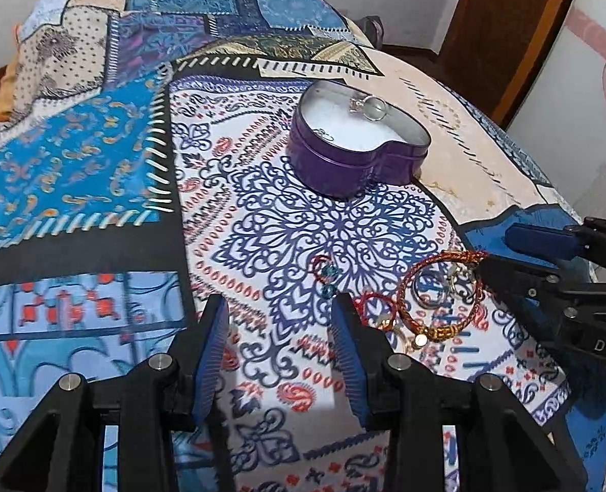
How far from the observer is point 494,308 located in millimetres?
152

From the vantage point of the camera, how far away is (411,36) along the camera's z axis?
5.596 feet

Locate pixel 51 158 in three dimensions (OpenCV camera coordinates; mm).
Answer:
(-188, -63, 172)

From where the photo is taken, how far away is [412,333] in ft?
0.484

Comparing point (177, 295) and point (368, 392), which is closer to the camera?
point (368, 392)

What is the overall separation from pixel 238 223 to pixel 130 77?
0.343 m

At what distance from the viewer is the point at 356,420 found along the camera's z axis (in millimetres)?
118

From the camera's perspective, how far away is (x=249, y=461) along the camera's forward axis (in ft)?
0.345

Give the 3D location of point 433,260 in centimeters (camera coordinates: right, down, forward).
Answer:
(7.6, 0.9, 17.2)

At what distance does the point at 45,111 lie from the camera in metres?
0.307

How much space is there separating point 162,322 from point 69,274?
5.6cm

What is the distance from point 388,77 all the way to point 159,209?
0.304 metres

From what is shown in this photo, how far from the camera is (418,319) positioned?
5.97 inches

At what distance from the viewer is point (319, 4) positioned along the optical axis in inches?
23.32

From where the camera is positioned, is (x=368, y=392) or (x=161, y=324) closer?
(x=368, y=392)

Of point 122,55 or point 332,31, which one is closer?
point 122,55

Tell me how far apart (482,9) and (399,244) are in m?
2.093

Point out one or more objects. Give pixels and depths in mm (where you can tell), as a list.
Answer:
- patterned bedspread (76, 180): 165 mm
- red-and-gold braided bracelet (439, 297)
- purple heart-shaped tin (354, 155): 166 mm
- silver ring (369, 107)
